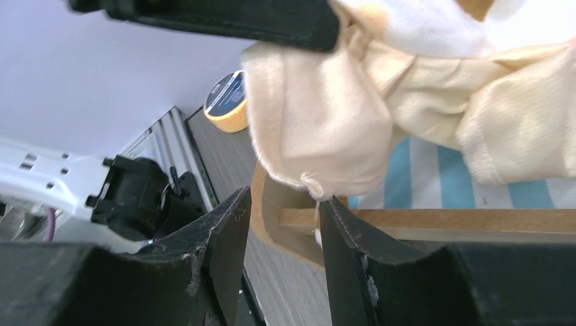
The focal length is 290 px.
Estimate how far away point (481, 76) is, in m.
0.14
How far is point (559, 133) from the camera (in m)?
0.13
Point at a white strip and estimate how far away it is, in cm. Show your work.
Location: (424, 168)
Edges: (411, 173), (438, 172)
Size in pixels = sqrt((438 - 411)^2 + (173 - 172)^2) = 27 px
Real size: about 1.9 cm
Depth = focal length * real size / size in pixels = 290 * 1.9 / 27 = 20.4 cm
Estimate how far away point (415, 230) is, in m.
0.18
